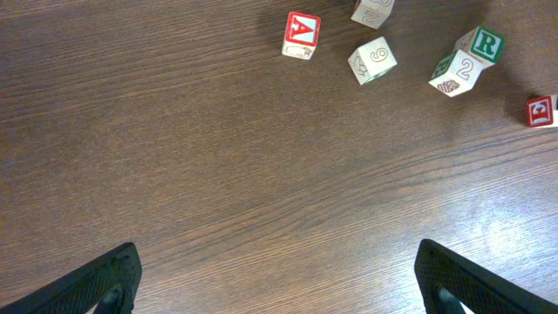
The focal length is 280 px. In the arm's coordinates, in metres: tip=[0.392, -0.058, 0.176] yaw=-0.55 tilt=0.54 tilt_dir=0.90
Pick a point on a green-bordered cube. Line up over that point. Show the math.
Green-bordered cube: at (481, 43)
Spot straight below the gripper: (265, 206)
Error right in the picture ≈ 0.210 m
Error up in the picture ≈ 0.162 m
Picture right, in the arm's axes = (cos(yaw), sin(yaw)) = (cos(-0.55), sin(-0.55)) = (0.853, -0.523)
Picture up, in the arm's axes = (-sin(yaw), cos(yaw)) = (0.523, 0.853)
Move = error right × picture right + error up × picture up = 0.210 × (0.853, -0.523) + 0.162 × (0.523, 0.853) = (0.264, 0.028) m
Goal = tip + move = (0.392, -0.058) + (0.264, 0.028) = (0.656, -0.030) m
Distance to move = √(0.264² + 0.028²) = 0.265 m
Lined up to begin with (within 0.02 m)? 0.265 ≥ 0.02, so no
